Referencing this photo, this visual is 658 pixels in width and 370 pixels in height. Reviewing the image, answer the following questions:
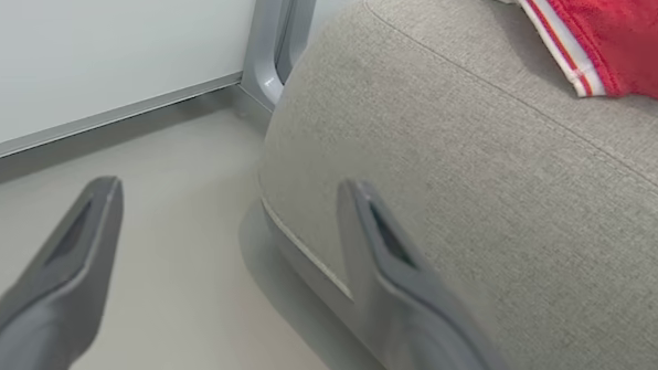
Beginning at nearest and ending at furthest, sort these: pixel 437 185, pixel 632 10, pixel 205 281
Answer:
pixel 632 10 < pixel 437 185 < pixel 205 281

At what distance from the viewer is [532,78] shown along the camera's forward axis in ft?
1.237

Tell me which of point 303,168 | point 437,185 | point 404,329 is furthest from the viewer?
point 303,168

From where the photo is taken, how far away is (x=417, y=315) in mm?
81

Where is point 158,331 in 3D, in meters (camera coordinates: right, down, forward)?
(-0.168, 0.147, 0.521)

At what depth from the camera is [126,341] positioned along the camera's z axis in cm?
50.1

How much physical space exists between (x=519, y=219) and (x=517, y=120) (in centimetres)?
6.2

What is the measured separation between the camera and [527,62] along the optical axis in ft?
1.260

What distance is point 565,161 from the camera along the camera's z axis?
35.4cm

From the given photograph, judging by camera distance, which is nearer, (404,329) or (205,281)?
(404,329)

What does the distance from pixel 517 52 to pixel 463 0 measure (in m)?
0.066

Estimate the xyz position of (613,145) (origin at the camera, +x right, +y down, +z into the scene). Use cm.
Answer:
(16.4, -2.4, 35.1)

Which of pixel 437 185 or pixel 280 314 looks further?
pixel 280 314

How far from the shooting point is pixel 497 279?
0.378m

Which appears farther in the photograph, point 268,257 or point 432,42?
point 268,257

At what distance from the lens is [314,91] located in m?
0.448

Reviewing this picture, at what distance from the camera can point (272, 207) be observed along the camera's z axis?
52.1 cm

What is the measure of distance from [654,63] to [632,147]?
0.164 ft

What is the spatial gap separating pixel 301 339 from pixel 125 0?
41.0 cm

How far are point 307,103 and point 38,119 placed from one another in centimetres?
32.4

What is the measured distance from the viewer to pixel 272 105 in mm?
751

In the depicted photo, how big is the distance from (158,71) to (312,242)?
321 millimetres

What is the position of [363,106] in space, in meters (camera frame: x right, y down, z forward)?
(0.026, -0.060, 0.417)
